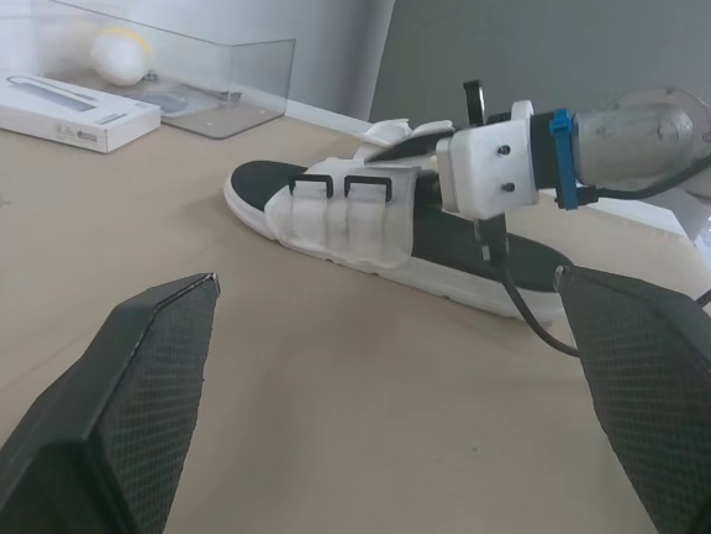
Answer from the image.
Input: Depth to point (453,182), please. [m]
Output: 0.264 m
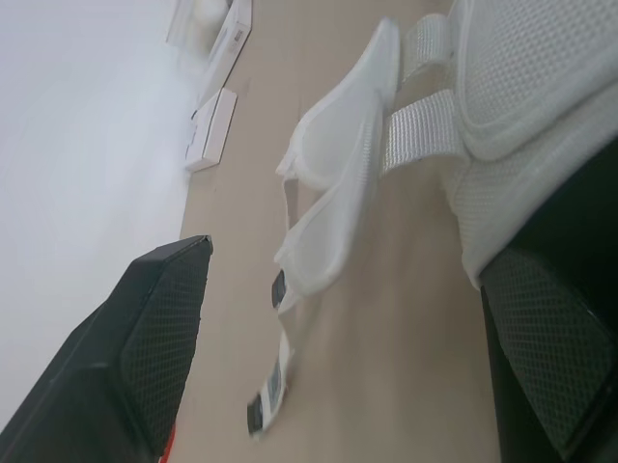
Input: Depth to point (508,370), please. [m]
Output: 0.082 m
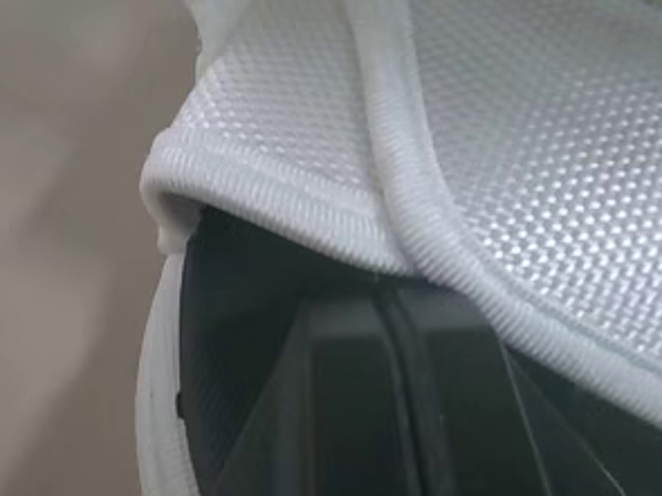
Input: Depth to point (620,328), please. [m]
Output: 0.087 m
